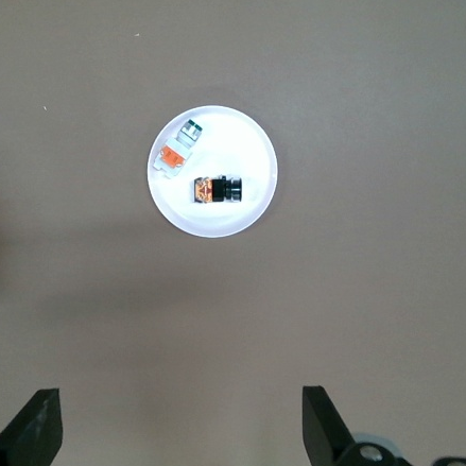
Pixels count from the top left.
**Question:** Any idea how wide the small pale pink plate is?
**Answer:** ~7.3 inches

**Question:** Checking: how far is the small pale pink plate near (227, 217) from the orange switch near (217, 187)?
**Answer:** ~2.0 inches

